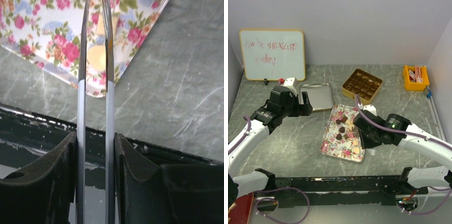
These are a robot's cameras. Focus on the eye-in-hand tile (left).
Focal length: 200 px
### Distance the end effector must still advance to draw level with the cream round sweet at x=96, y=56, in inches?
About 6.0 inches

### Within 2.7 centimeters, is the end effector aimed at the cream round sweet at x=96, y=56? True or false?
False

